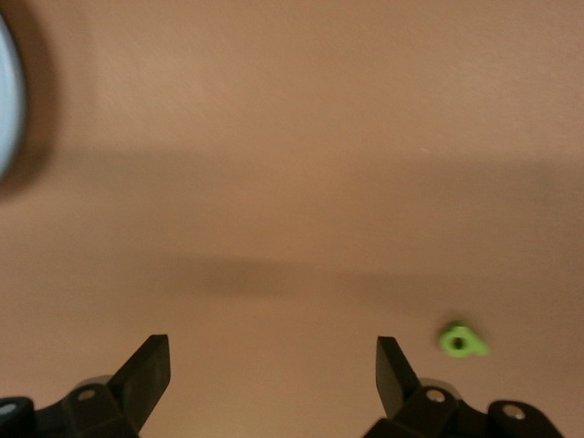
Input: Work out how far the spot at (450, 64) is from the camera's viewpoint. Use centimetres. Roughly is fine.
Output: 22 centimetres
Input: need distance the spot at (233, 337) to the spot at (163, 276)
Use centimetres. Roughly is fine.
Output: 8 centimetres
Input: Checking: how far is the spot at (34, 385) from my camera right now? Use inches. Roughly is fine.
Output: 13 inches
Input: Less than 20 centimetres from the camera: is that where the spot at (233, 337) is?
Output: no
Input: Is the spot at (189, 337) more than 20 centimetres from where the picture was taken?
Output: yes
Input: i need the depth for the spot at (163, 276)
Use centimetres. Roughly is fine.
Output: 29 centimetres
